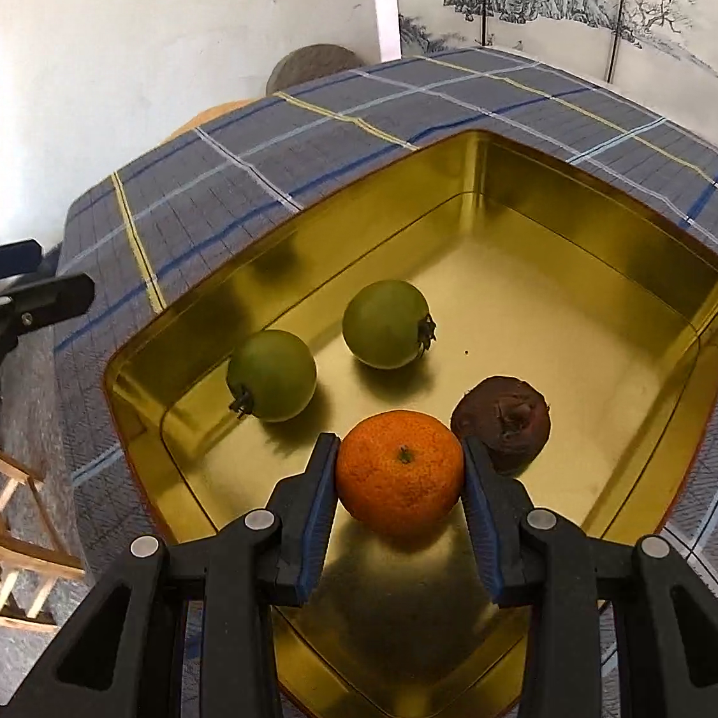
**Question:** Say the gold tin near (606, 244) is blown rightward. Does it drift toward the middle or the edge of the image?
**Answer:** the edge

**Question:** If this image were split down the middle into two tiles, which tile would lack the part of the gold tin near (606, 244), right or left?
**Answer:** left

